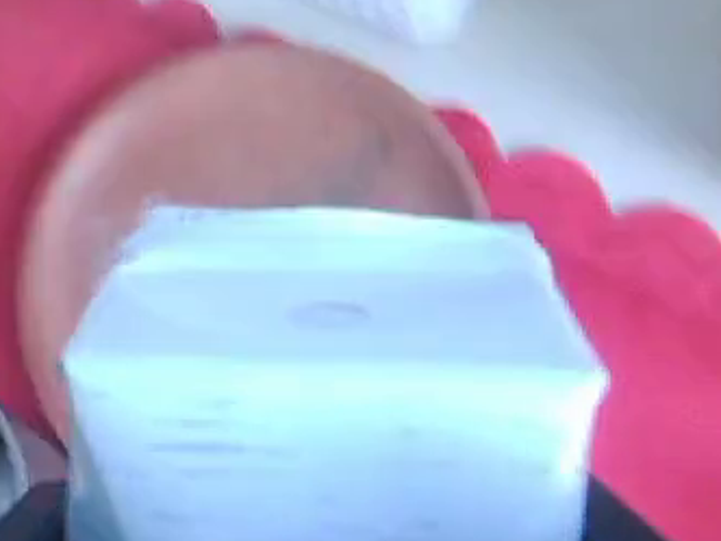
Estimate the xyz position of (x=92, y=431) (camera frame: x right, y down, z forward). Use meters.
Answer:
(-0.021, 0.013, 0.084)

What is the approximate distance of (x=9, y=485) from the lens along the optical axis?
0.333 meters

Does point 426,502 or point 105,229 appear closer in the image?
point 426,502

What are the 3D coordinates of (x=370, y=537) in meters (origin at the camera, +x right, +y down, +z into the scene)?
(0.001, 0.022, 0.087)

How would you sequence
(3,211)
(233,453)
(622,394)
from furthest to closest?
(3,211)
(622,394)
(233,453)

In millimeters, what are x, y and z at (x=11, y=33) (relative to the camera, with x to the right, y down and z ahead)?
(-123, -84, 373)

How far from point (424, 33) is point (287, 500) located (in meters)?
0.285

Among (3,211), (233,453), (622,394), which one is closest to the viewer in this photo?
(233,453)

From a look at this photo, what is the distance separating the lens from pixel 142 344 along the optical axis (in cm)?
8.5

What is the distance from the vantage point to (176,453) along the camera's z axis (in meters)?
0.085

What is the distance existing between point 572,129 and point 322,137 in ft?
0.262

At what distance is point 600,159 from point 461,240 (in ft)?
0.819

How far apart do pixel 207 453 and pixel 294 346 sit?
0.011 metres

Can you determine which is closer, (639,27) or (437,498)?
(437,498)

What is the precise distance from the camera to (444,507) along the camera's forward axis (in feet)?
0.287

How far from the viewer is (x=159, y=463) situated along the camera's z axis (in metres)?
0.085

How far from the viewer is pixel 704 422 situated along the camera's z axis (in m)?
0.314

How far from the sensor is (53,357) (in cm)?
33.3

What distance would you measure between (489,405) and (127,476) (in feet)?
0.097

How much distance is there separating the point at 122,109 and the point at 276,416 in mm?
280

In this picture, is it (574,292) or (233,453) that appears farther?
(574,292)

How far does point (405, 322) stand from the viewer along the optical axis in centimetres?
9.1

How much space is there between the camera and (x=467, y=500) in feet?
0.287
